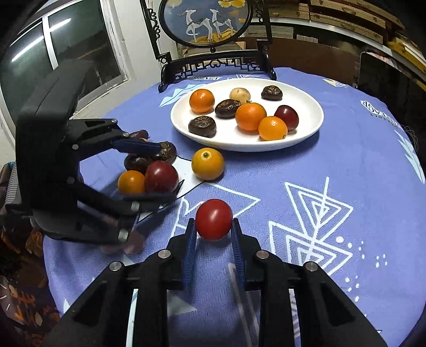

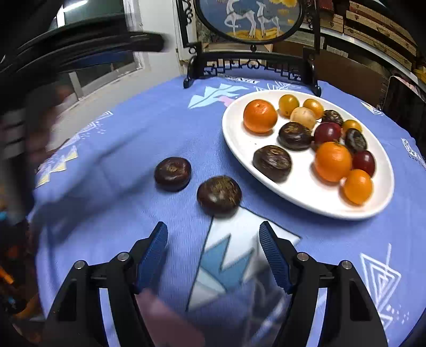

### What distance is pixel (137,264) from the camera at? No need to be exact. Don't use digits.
Seven centimetres

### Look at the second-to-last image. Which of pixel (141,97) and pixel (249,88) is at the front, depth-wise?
Pixel (249,88)

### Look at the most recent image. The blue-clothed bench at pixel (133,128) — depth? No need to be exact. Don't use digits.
Twenty-seven centimetres

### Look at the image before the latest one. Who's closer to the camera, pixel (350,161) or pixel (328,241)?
Pixel (328,241)

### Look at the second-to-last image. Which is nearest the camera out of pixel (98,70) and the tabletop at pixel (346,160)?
The tabletop at pixel (346,160)

